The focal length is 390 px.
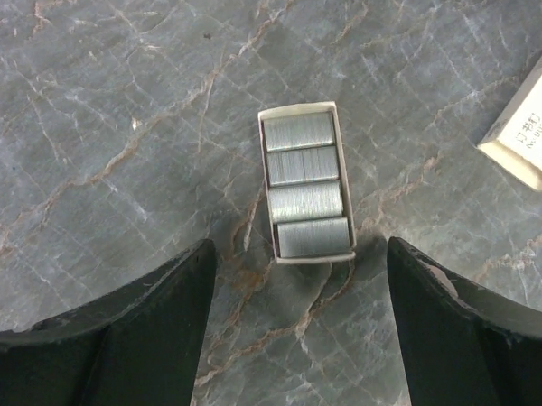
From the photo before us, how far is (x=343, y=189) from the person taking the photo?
14.7 centimetres

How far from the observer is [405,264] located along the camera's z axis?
11.9cm

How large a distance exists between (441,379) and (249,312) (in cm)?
8.0

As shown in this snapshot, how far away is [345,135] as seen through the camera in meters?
0.16

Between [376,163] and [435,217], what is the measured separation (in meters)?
0.03

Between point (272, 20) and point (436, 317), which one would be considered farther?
point (272, 20)

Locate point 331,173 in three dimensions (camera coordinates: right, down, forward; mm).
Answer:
(23, -11, 148)

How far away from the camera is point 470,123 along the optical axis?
0.15 meters

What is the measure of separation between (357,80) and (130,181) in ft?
0.33

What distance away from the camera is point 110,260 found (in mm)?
157

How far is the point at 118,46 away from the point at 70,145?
44 millimetres

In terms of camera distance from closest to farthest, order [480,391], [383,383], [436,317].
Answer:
[480,391] → [436,317] → [383,383]

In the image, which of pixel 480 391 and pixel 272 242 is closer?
pixel 480 391

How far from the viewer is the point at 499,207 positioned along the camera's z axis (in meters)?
0.15

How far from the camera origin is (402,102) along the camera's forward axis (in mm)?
156

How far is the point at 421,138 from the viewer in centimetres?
15.4

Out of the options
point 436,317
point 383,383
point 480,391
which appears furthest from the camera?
point 383,383

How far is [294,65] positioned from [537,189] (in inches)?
4.39

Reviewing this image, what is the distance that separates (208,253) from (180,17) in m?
0.10

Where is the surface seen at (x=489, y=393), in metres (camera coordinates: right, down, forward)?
(0.038, 0.034, 0.065)

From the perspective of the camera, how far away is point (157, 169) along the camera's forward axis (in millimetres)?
158

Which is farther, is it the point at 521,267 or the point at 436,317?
the point at 521,267

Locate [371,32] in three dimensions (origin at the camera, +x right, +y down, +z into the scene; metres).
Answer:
(0.042, -0.071, 0.158)
